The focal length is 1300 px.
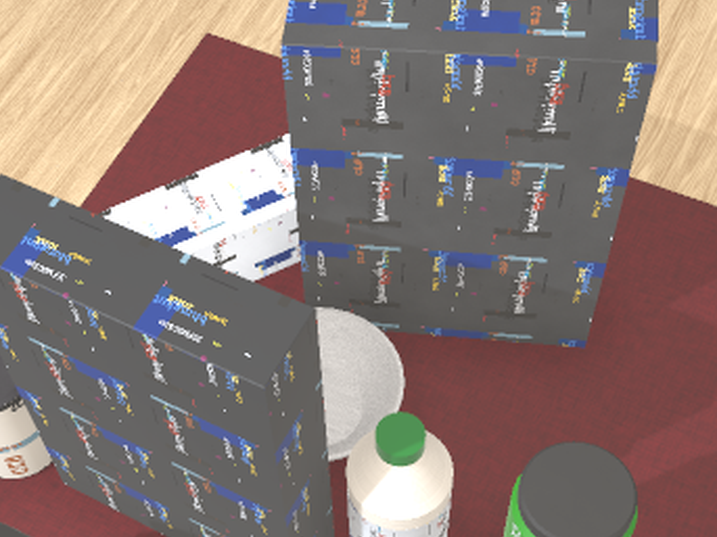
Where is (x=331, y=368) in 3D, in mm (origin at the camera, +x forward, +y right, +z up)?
(978, -20, -75)

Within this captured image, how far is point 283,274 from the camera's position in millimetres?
1034

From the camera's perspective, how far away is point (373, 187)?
859mm

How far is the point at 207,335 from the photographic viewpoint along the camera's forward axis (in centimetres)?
64.8

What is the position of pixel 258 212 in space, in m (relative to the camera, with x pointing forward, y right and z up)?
(0.981, -0.075, 0.042)

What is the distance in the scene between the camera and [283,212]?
98.1 cm

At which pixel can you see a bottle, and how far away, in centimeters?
(398, 500), 78.5 centimeters

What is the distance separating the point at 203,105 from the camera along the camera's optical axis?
113.7 cm

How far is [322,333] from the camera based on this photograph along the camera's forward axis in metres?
0.974

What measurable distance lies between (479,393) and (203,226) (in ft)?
0.787

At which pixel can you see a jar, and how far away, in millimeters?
[565,535], 747 millimeters

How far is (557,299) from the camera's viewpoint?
0.942m

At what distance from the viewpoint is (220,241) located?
97.0 cm
